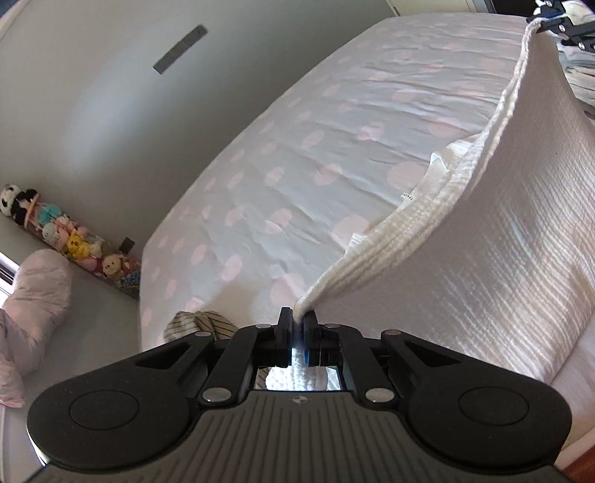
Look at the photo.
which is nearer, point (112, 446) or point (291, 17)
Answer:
point (112, 446)
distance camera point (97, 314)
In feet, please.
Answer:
4.8
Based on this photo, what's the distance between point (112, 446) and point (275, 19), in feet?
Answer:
7.5
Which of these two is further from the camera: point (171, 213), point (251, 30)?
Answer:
point (251, 30)
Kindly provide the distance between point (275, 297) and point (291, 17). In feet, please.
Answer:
6.9
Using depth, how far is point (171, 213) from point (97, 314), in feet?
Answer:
3.4
